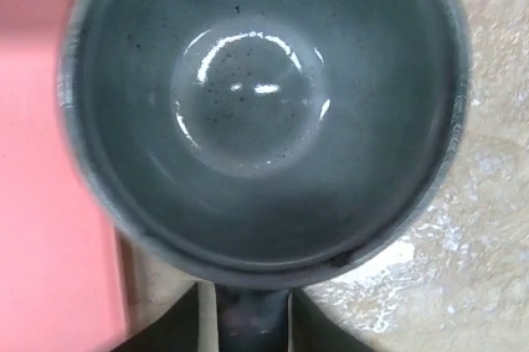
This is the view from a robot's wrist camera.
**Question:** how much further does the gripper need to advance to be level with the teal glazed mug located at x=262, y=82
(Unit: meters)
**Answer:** 0.029 m

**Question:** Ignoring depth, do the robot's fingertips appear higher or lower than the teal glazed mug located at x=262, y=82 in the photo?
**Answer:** lower

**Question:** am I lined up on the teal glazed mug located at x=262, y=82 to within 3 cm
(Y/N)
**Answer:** N

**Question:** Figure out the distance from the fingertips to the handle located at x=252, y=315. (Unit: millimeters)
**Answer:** 35 mm

